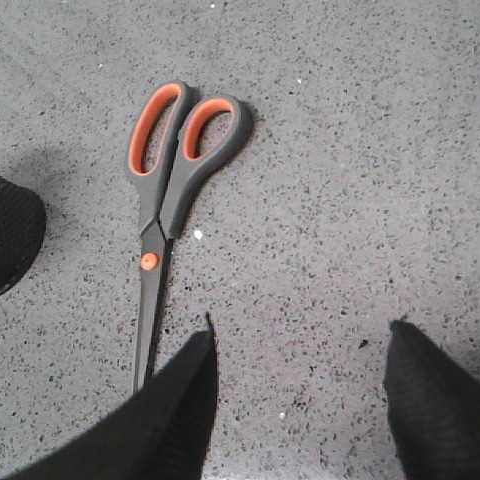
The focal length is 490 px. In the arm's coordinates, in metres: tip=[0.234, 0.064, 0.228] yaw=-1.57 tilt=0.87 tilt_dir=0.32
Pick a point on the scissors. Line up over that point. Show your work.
Scissors: pixel (168, 187)
Spot straight below the gripper: (399, 407)
Gap right in the image ≈ -0.117 m
Gap up in the image ≈ 0.127 m
Image right, in the arm's axes = (cos(yaw), sin(yaw)) = (cos(-1.57), sin(-1.57)) = (0.001, -1.000)
Image up, in the arm's axes = (-sin(yaw), cos(yaw)) = (1.000, 0.001)
Move = gap right * image right + gap up * image up = -0.117 * (0.001, -1.000) + 0.127 * (1.000, 0.001) = (0.127, 0.117) m
Goal = tip + move = (0.234, 0.064) + (0.127, 0.117) = (0.361, 0.181) m
Length of the move = sqrt(0.127^2 + 0.117^2) = 0.173 m
Lined up before moving (within 0.02 m)? 0.173 >= 0.02, so no
